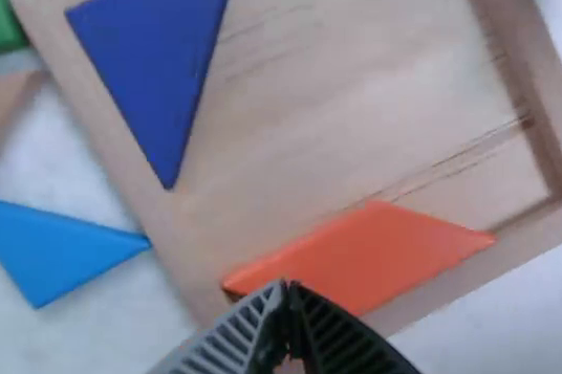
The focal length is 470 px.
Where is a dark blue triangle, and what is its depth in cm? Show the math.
Position in the image: (158, 55)
Edges: (77, 39), (205, 75)
Size in pixels = sqrt((205 - 77)**2 + (75 - 39)**2) = 133 px
Physical size ~ 3.2 cm
Depth = focal length * physical size / size in pixels = 470 * 3.2 / 133 = 11.3 cm
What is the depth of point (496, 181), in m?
0.132
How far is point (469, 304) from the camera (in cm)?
13.7
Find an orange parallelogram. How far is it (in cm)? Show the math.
Position in the image: (362, 259)
Edges: (335, 218), (381, 306)
Size in pixels = sqrt((381 - 335)**2 + (306 - 218)**2) = 99 px
Physical size ~ 2.7 cm
Depth = focal length * physical size / size in pixels = 470 * 2.7 / 99 = 12.8 cm
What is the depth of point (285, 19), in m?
0.124
